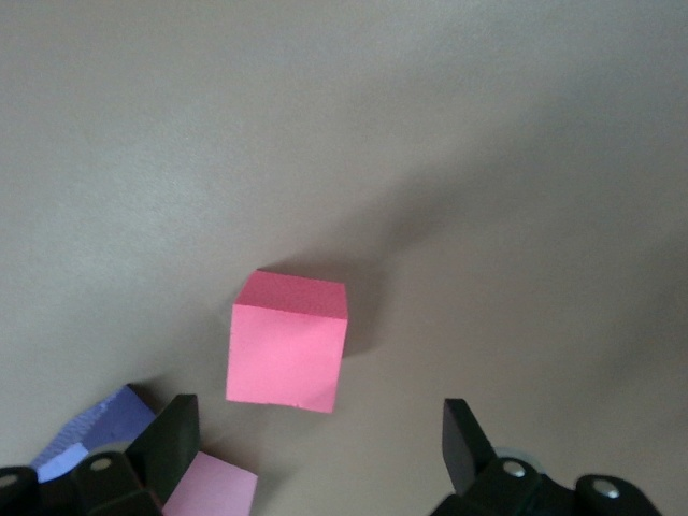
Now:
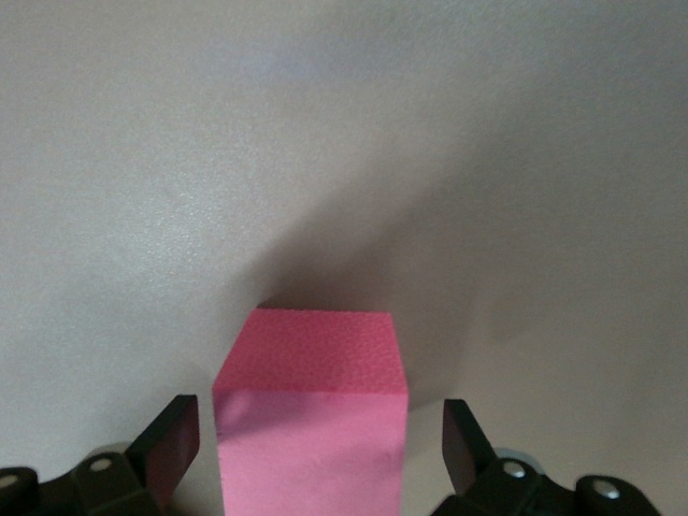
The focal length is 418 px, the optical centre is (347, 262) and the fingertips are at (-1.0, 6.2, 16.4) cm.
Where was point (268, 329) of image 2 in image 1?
[265, 280]
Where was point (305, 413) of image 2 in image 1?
[286, 324]
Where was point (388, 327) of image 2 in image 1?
[341, 290]
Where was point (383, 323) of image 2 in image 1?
[338, 288]
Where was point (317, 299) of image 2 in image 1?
[299, 272]
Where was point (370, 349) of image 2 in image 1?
[328, 298]
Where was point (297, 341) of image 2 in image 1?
[283, 289]
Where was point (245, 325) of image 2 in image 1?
[250, 276]
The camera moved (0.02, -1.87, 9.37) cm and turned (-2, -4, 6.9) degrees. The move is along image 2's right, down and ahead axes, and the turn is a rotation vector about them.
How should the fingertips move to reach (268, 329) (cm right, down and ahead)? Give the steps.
Same point in image 1: (265, 280)
Lens distortion: small
Without the rotation = (265, 280) rotated by (2, 4, -6.9) degrees = (297, 273)
Shift in y = 273 - 329 = -56 px
Pixels from centre = 273 - 262 = 11 px
Depth = (focal length * move down - pixels from centre * move ahead) / shift = (418 * (-1.87) - 11 * 9.37) / (-56) = (-781.66 - 103.07) / (-56) = -884.73 / (-56) = 15.8 cm
Right of the camera = (x - centre x) * depth / focal length = (268 - 347) * 15.8 / 418 = -3.0 cm
Down from the camera = (y - centre y) * depth / focal length = (329 - 262) * 15.8 / 418 = 2.5 cm
Offset = (right, down, depth) - fingertips = (-3.0, 2.5, 15.8) - (-1.0, 6.2, 16.4) = (-2.0, -3.7, -0.6) cm
Would the fingertips close on that exact spot? no
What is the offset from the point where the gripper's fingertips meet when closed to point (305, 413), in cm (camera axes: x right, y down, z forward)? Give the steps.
Same point in image 1: (286, 324)
Lens distortion: small
Without the rotation = (286, 324) rotated by (2, 4, -6.9) degrees = (323, 314)
Shift in y = 314 - 413 = -99 px
Pixels from centre = 314 - 262 = 52 px
Depth = (focal length * move down - pixels from centre * move ahead) / shift = (418 * (-1.87) - 52 * 9.37) / (-99) = (-781.66 - 487.24) / (-99) = -1268.9 / (-99) = 12.8 cm
Right of the camera = (x - centre x) * depth / focal length = (305 - 347) * 12.8 / 418 = -1.3 cm
Down from the camera = (y - centre y) * depth / focal length = (413 - 262) * 12.8 / 418 = 4.6 cm
Offset = (right, down, depth) - fingertips = (-1.3, 4.6, 12.8) - (-1.0, 6.2, 16.4) = (-0.3, -1.6, -3.6) cm
Would the fingertips close on that exact spot? no
